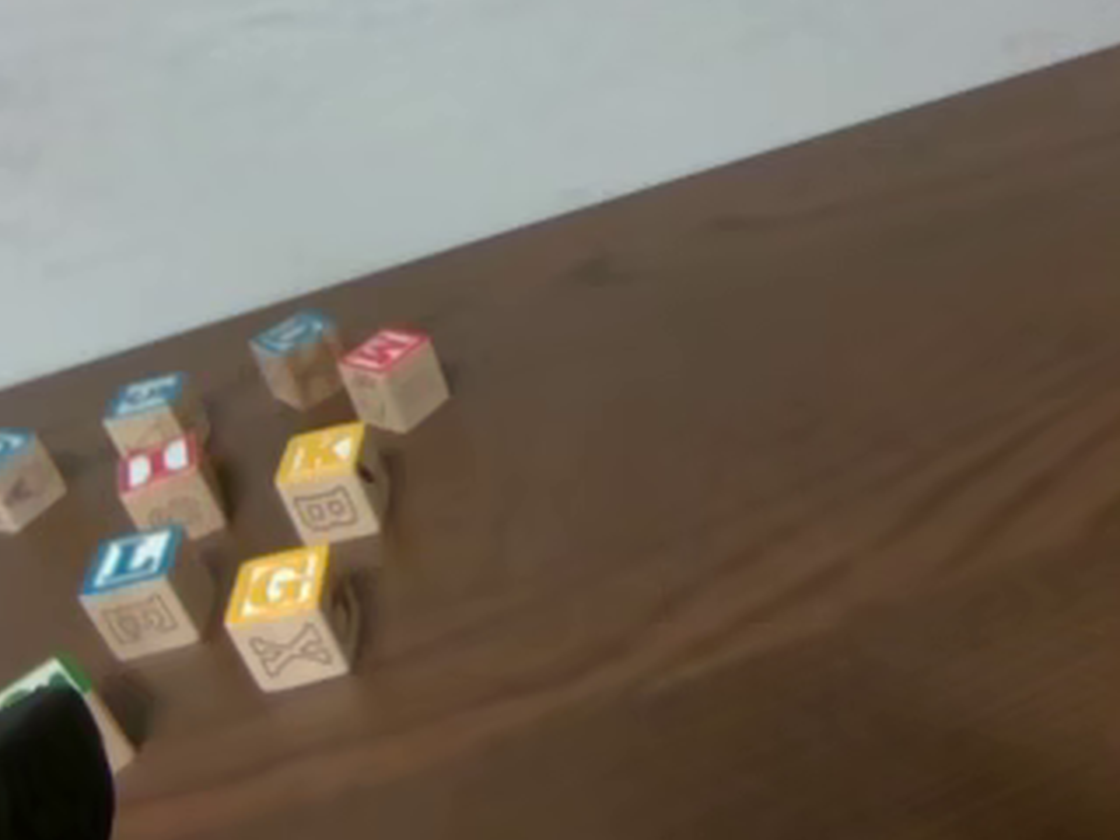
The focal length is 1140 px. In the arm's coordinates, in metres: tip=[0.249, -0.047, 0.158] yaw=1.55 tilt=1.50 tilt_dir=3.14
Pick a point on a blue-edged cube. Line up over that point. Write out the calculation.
Blue-edged cube: pixel (148, 586)
Going straight down, the gripper lands: below the image
Error right in the image: about -0.199 m
Error up in the image: about 0.225 m
Image right, in the arm's axes = (cos(yaw), sin(yaw)) = (cos(1.55), sin(1.55)) = (0.021, 1.000)
Image up, in the arm's axes = (-sin(yaw), cos(yaw)) = (-1.000, 0.021)
Move = error right * image right + error up * image up = -0.199 * (0.021, 1.000) + 0.225 * (-1.000, 0.021) = (-0.229, -0.194) m
Target = tip + move = (0.249, -0.047) + (-0.229, -0.194) = (0.020, -0.241) m
Length of the move = sqrt((-0.229)^2 + (-0.194)^2) = 0.300 m
Already lined up (within 0.02 m)? 0.300 >= 0.02, so no
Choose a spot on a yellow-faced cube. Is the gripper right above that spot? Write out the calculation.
Yellow-faced cube: pixel (295, 617)
Going straight down, the gripper lands: below the image
Error right in the image: about -0.140 m
Error up in the image: about 0.199 m
Image right, in the arm's axes = (cos(yaw), sin(yaw)) = (cos(1.55), sin(1.55)) = (0.021, 1.000)
Image up, in the arm's axes = (-sin(yaw), cos(yaw)) = (-1.000, 0.021)
Move = error right * image right + error up * image up = -0.140 * (0.021, 1.000) + 0.199 * (-1.000, 0.021) = (-0.202, -0.136) m
Target = tip + move = (0.249, -0.047) + (-0.202, -0.136) = (0.047, -0.183) m
Length of the move = sqrt((-0.202)^2 + (-0.136)^2) = 0.244 m
Lined up (within 0.02 m)? 0.244 >= 0.02, so no
